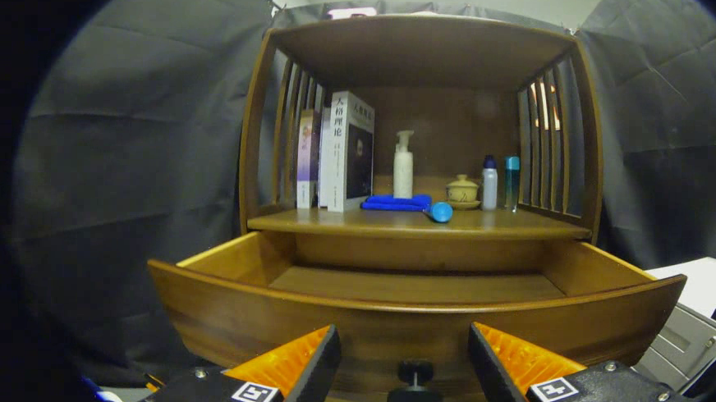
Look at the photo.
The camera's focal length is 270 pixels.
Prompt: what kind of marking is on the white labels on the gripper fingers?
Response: black and white square tags

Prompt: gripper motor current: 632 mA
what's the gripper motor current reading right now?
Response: the gripper motor current is 632 mA.

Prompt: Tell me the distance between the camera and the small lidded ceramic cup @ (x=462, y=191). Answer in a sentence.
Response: Measured from the camera, the small lidded ceramic cup @ (x=462, y=191) is 52.3 centimetres away.

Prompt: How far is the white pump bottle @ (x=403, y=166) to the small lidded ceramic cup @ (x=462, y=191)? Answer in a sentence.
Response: From the white pump bottle @ (x=403, y=166) to the small lidded ceramic cup @ (x=462, y=191) it is 13.9 centimetres.

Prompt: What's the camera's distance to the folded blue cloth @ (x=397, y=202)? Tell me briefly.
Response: The folded blue cloth @ (x=397, y=202) sits 53.1 centimetres from the camera.

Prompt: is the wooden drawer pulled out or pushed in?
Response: the drawer is pulled out.

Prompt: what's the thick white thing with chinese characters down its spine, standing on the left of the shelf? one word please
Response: book

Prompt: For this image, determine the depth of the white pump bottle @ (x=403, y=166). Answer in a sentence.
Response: The white pump bottle @ (x=403, y=166) appears at a camera distance of 56.3 centimetres.

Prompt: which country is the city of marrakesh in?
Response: morocco

